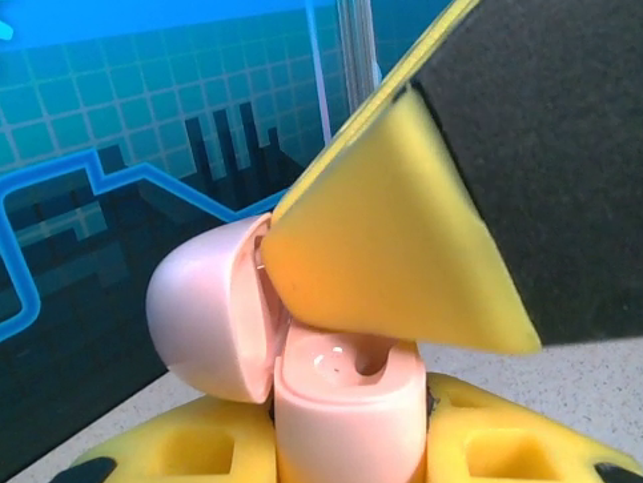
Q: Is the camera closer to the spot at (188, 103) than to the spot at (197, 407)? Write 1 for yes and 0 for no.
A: 0
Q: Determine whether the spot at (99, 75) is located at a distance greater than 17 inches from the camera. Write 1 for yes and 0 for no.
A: 1
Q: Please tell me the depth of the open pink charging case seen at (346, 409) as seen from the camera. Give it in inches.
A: 2.3
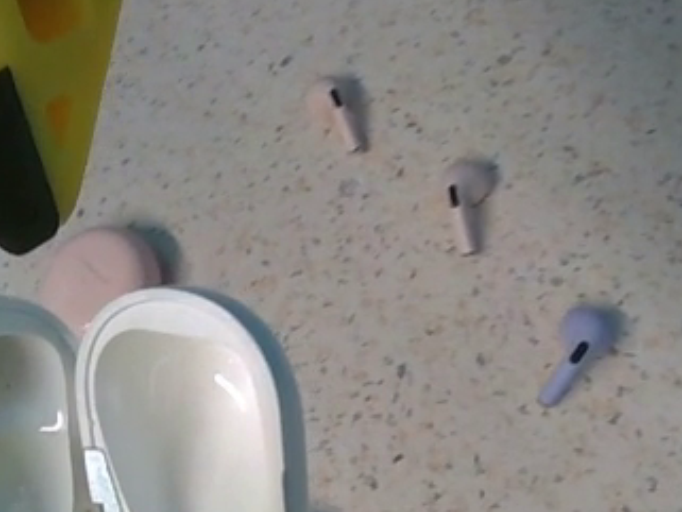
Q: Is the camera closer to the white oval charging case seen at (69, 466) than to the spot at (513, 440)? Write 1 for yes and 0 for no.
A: 1
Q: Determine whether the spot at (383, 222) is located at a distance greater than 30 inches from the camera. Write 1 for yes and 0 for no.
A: 0
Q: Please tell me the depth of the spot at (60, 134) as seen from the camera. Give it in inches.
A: 4.2
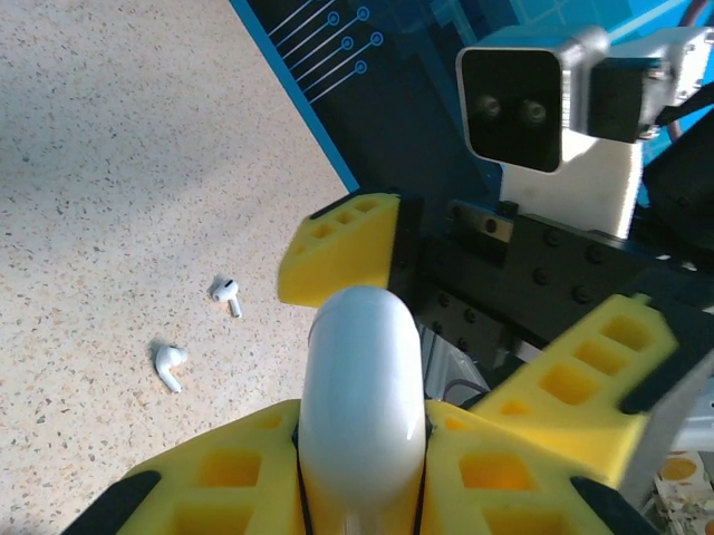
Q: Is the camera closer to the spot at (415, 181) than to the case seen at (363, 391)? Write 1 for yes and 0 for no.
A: 0
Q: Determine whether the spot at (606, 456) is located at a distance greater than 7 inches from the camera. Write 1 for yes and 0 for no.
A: 0
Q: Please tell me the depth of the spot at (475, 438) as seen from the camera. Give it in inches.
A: 2.8
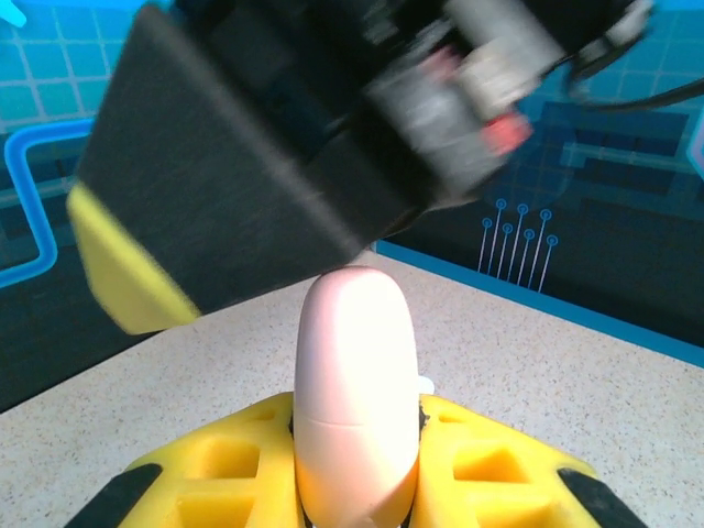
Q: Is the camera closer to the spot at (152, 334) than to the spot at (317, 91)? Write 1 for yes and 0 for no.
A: 0
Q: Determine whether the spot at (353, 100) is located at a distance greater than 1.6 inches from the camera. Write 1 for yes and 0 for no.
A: 1
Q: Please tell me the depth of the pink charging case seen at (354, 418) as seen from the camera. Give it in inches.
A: 2.4
